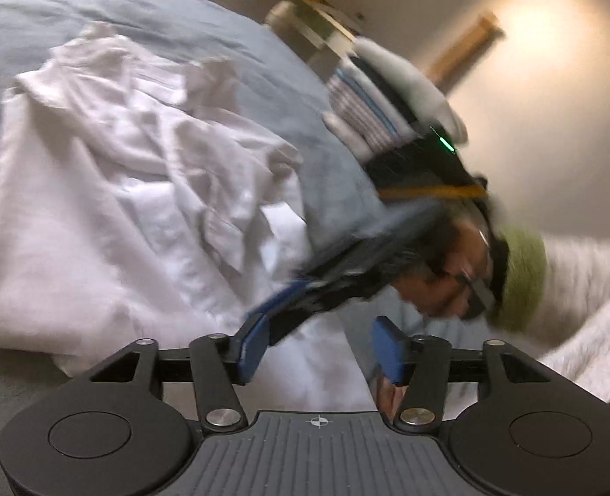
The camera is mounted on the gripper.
The camera sees the point at 193,267 at a depth of 22.4 cm.
In camera coordinates, the point at 552,185 has a depth of 112.5 cm.
The camera sees the point at 521,135 at a depth of 118.2 cm.
Of the point at 61,329 and the point at 536,105, the one in front from the camera's view is the point at 61,329.
The point at 546,12 is at a depth of 97.4 cm.
